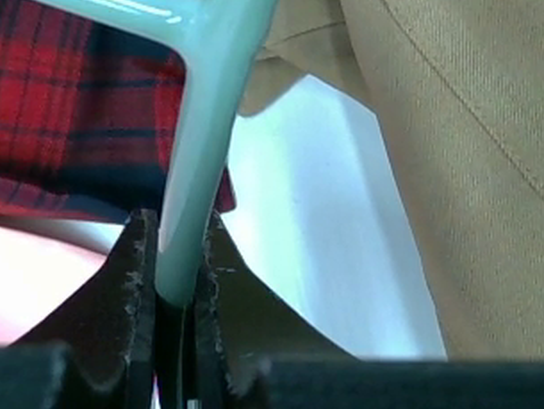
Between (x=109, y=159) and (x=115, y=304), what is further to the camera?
(x=109, y=159)

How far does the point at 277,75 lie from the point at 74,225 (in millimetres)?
100

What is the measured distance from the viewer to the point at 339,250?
255 mm

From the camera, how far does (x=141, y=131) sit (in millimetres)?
271

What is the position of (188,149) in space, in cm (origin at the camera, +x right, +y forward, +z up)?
(-1.1, 9.3, 0.8)

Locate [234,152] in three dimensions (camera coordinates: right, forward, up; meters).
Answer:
(-0.015, 0.273, 0.022)

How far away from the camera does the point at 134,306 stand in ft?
0.305

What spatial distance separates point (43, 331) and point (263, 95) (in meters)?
0.192

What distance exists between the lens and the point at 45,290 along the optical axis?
0.876 feet

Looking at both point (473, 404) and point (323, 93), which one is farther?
point (323, 93)

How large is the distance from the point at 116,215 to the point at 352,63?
10.2 cm

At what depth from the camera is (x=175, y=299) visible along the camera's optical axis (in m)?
0.099

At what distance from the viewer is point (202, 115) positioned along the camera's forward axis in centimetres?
8.9

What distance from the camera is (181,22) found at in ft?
0.282

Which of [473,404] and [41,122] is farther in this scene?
[41,122]

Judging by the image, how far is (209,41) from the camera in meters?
0.084

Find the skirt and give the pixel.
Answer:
[537, 34]

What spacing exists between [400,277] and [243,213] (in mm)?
63
